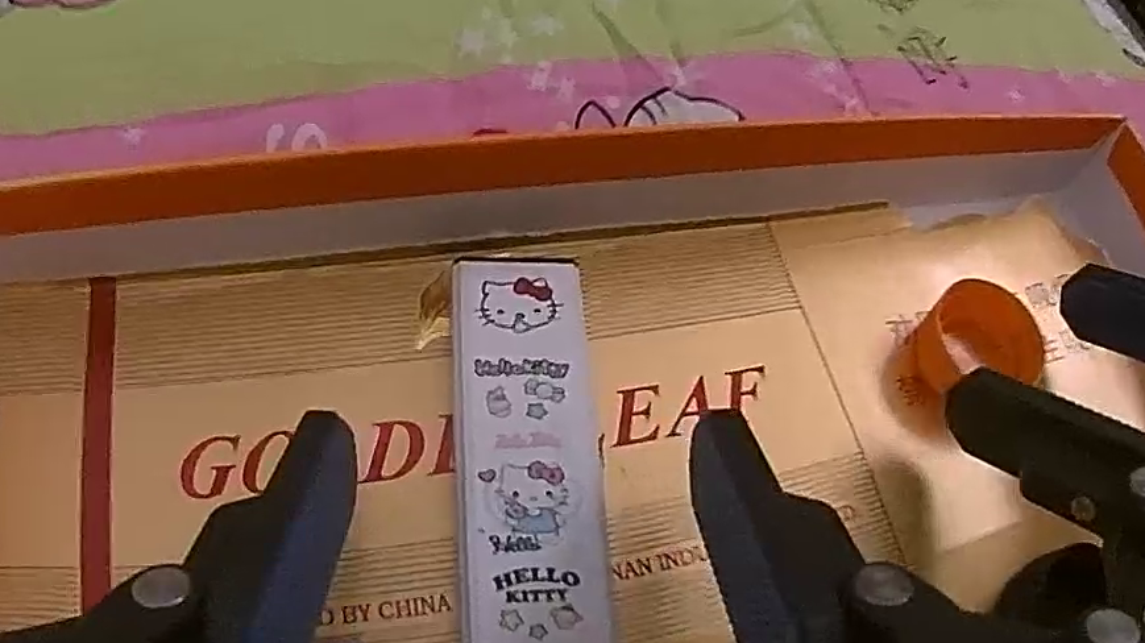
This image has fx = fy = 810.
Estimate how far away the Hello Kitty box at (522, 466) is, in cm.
13.6
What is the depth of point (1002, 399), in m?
0.129
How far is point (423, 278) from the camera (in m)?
0.162
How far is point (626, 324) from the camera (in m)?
0.163
